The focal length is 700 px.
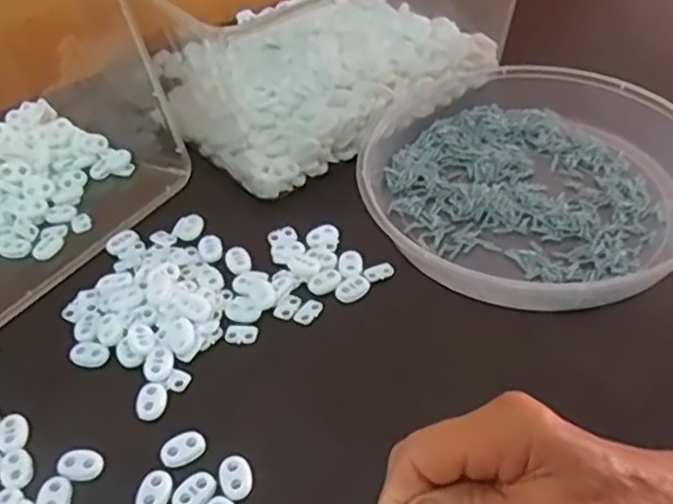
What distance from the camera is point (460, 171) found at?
51.4 centimetres

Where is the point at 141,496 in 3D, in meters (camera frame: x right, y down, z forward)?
(-0.096, 0.121, 0.344)

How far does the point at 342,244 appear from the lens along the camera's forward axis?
469 mm

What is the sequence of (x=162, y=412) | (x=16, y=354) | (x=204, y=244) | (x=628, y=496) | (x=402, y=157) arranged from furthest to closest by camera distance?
(x=402, y=157)
(x=204, y=244)
(x=16, y=354)
(x=162, y=412)
(x=628, y=496)

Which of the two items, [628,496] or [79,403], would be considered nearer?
[628,496]

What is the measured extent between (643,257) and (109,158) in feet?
1.289

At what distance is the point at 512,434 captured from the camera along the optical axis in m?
0.254

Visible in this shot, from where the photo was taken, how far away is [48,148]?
542 millimetres

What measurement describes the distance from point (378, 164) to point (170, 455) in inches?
10.21

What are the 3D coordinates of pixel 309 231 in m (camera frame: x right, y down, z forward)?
(-0.018, -0.014, 0.474)

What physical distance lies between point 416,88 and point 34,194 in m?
0.293

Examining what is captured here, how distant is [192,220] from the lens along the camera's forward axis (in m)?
0.493

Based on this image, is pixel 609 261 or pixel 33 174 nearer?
pixel 609 261

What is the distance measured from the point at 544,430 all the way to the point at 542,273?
7.80 inches

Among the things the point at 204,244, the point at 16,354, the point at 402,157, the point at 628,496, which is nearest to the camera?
the point at 628,496

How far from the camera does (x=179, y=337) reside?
1.340 ft

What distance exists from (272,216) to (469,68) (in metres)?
0.209

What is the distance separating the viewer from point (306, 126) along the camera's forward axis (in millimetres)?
514

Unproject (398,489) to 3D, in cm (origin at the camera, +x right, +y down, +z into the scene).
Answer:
(2.4, 9.3, 27.0)

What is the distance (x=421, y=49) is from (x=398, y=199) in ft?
0.470

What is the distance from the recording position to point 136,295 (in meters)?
0.439

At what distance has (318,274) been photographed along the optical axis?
44.6 centimetres
